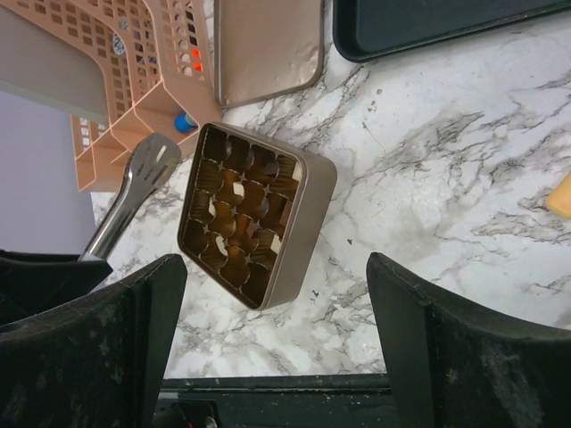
Need the camera-distance difference: the tin at [308, 214] minus the point at [405, 335]. Use centimeters. Answer in a sentence.
The difference in camera distance, the tin at [308, 214] minus the point at [405, 335], is 27.0 cm.
Need the camera-distance difference: the point at [428, 63] minus the point at [97, 403]. Use centimeters. Answer in a sentence.
The difference in camera distance, the point at [428, 63] minus the point at [97, 403], is 23.8 cm.
Need the camera-distance difference: the point at [99, 201] minus the point at [59, 347]. Use centimeters. Answer in a sentence.
The difference in camera distance, the point at [99, 201] minus the point at [59, 347], is 73.6 cm.
Need the camera-distance difference: the point at [91, 206] minus the point at [362, 35]. Use centimeters. Answer in a sentence.
The difference in camera distance, the point at [91, 206] minus the point at [362, 35], is 51.4 cm.
distance from the point at [405, 335] to the tin at [308, 214] in centimeters? Answer in a sentence.
Taking depth into account, the point at [405, 335] and the tin at [308, 214] are 27.3 cm apart.
Please give distance of the point at [91, 206] from the point at [362, 35]. Use centimeters. Answer in a sentence.
A straight line from the point at [91, 206] to the point at [362, 35] would be 78.6 cm long.
